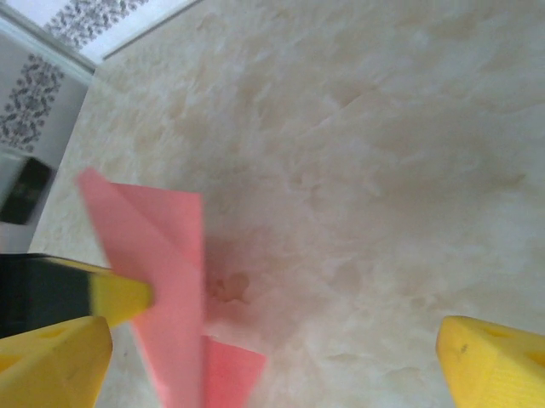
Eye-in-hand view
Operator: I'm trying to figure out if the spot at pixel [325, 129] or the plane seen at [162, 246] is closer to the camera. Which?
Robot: The plane seen at [162, 246] is the nearer one.
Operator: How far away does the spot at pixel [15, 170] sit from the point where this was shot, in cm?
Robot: Estimated at 19.4 cm.
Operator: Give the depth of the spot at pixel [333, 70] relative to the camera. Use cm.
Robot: The camera is 30.9 cm from the spot at pixel [333, 70].
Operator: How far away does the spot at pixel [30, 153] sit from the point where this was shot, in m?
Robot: Approximately 0.667 m.
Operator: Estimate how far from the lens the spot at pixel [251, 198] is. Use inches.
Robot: I'd say 12.5 in.
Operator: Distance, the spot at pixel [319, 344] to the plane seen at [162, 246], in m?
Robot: Around 0.127 m, point to point.
